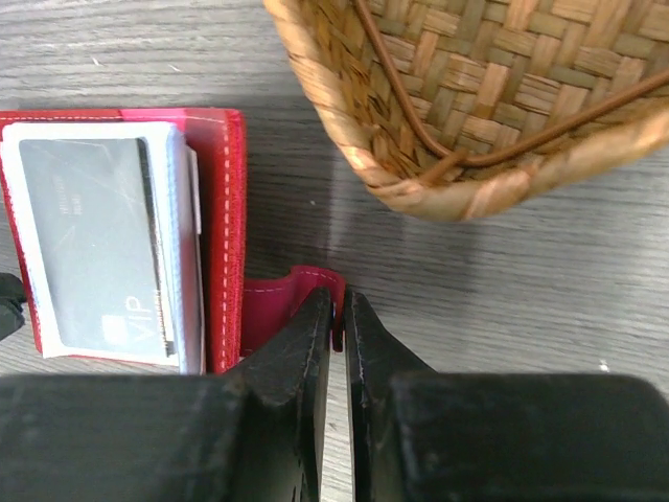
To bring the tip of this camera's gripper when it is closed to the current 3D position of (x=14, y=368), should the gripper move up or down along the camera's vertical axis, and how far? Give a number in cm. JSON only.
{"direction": "down", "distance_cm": 4.7}

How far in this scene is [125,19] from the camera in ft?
0.506

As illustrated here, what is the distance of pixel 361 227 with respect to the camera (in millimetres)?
143

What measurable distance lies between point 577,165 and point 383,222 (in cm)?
8.2

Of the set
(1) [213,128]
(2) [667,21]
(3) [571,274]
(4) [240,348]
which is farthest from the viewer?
(4) [240,348]

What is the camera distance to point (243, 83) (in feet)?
0.473

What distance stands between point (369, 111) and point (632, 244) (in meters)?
0.076

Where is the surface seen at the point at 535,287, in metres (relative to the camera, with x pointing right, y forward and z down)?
(0.057, 0.127, 0.010)

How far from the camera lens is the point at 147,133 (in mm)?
146

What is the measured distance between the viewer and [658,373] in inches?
4.75

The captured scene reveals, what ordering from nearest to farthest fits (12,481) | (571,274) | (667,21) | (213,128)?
(12,481), (667,21), (571,274), (213,128)

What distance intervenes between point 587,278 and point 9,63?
223mm

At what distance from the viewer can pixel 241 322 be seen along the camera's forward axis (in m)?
0.164

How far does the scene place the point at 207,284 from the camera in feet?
0.528

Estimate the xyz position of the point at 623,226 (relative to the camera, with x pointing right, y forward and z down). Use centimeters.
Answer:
(7.5, 11.4, -0.6)

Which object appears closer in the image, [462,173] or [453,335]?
[462,173]

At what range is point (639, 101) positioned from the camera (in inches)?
3.96

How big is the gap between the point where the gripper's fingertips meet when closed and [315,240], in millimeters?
22

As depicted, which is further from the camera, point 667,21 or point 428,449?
point 667,21

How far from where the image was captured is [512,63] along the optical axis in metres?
0.111

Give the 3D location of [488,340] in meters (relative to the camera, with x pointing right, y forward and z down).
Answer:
(0.047, 0.137, 0.027)

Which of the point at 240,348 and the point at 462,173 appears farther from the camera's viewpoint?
the point at 240,348

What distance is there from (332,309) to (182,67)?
94mm

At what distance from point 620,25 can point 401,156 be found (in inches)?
2.25

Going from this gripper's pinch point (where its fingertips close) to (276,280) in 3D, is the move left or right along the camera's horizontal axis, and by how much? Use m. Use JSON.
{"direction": "left", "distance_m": 0.021}

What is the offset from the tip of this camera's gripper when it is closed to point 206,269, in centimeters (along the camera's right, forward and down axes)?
(-4.6, 1.0, -1.1)

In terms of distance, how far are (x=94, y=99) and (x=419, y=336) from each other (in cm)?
14.6
